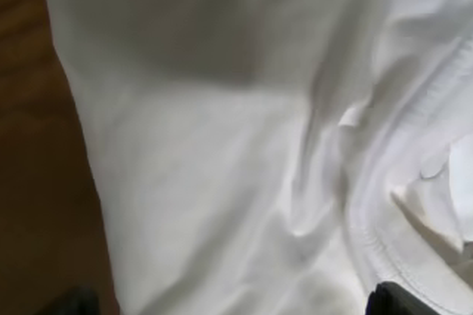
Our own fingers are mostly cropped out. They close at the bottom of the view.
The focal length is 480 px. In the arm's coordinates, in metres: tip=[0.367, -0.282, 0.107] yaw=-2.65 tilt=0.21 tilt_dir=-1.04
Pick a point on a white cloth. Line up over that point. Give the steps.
White cloth: at (296, 40)
Where the gripper would land: (235, 170)
Error right in the image ≈ 0.022 m
Error up in the image ≈ 0.047 m
Image right, in the arm's axes = (cos(yaw), sin(yaw)) = (cos(-2.65), sin(-2.65)) = (-0.882, -0.472)
Image up, in the arm's axes = (-sin(yaw), cos(yaw)) = (0.472, -0.882)
Move = error right × image right + error up × image up = 0.022 × (-0.882, -0.472) + 0.047 × (0.472, -0.882) = (0.003, -0.052) m
Target = tip + move = (0.367, -0.282) + (0.003, -0.052) = (0.370, -0.334) m
Distance to move = √(0.003² + (-0.052)²) = 0.052 m
Already lined up (within 0.02 m)? 0.052 ≥ 0.02, so no
